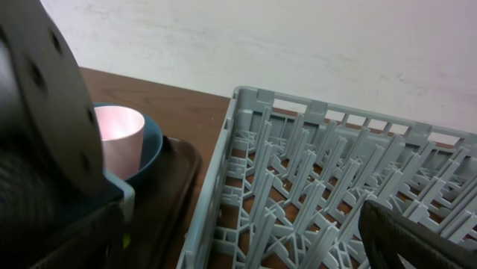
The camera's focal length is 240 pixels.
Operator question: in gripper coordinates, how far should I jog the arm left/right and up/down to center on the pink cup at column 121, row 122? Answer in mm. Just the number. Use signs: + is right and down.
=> (-145, 41)
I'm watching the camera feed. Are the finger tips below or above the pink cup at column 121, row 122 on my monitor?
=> below
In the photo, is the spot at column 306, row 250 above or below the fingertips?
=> below
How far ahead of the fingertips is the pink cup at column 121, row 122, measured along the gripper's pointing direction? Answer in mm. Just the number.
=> 207
